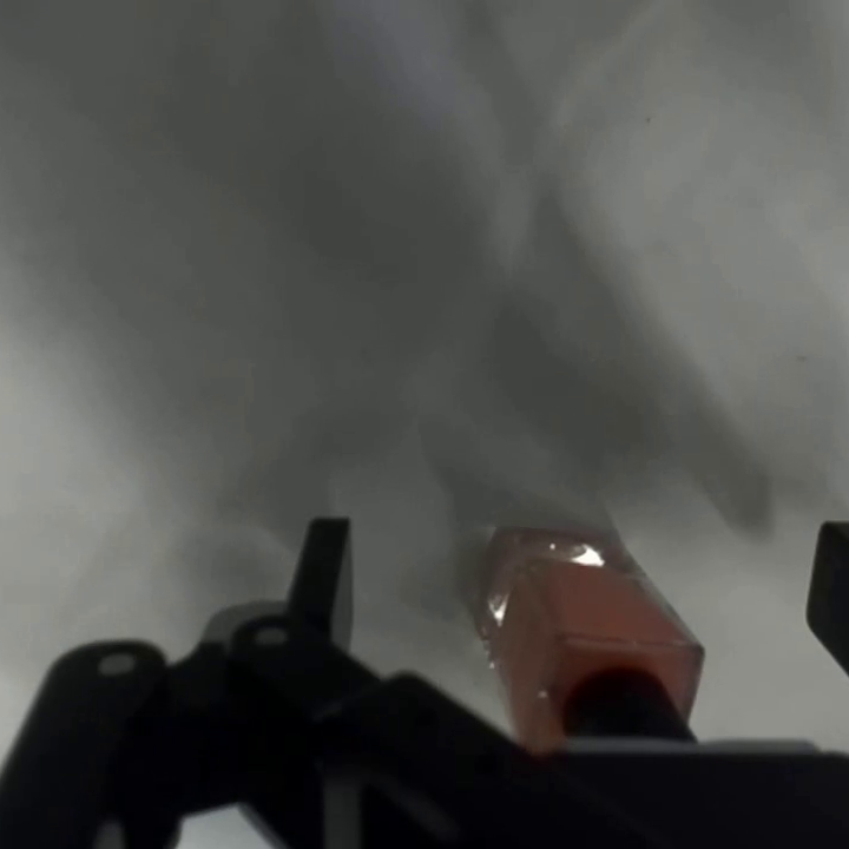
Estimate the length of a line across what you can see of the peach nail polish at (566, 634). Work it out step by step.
True size ≈ 3.8 cm
Edge pixels: (486, 644), (680, 620)
Size in pixels = sqrt((680 - 486)^2 + (644 - 620)^2) = 195 px
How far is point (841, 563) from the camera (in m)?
0.149
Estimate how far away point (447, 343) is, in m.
0.164
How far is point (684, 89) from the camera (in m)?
0.155
